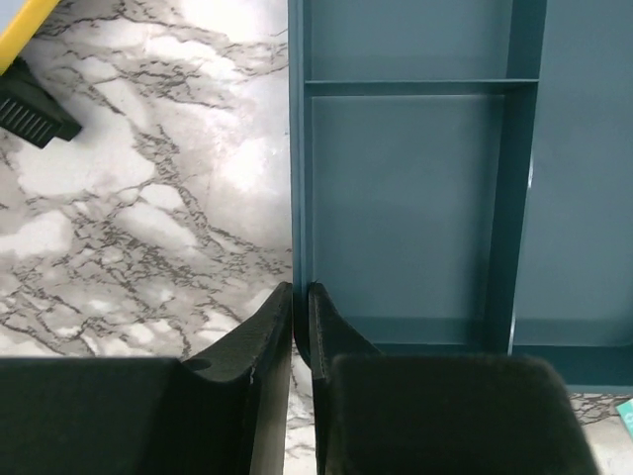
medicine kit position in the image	not in view
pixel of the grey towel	not found
